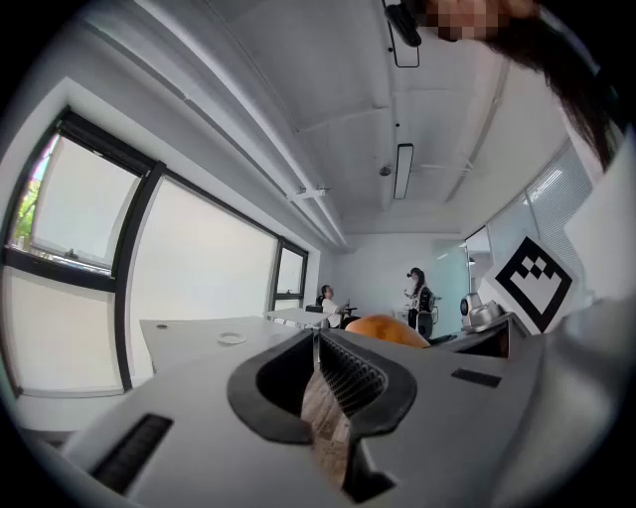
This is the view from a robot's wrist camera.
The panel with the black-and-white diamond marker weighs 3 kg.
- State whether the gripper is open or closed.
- I can't tell for certain.
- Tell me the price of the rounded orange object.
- The photo can't tell me its price.
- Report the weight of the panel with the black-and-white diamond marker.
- 3 kg
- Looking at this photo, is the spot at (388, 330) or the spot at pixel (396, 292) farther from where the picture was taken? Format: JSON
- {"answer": "spot at pixel (396, 292)"}
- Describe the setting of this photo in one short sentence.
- It is a white-walled room with large windows, desks and ceiling lights.
